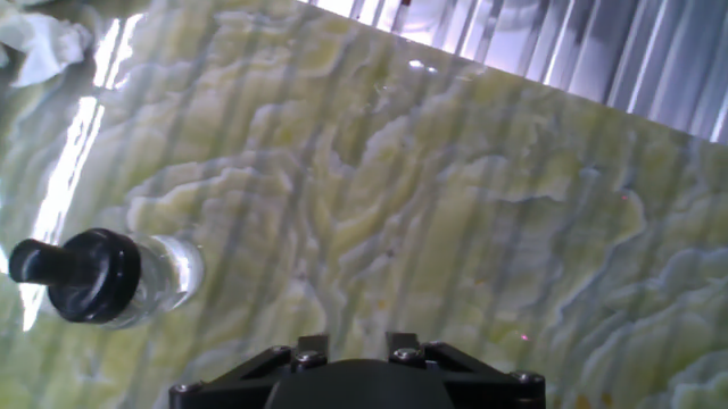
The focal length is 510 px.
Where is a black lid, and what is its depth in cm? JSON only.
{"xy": [89, 270], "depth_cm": 33.2}
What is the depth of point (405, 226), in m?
0.459
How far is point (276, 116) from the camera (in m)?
0.460
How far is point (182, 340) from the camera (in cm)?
45.5
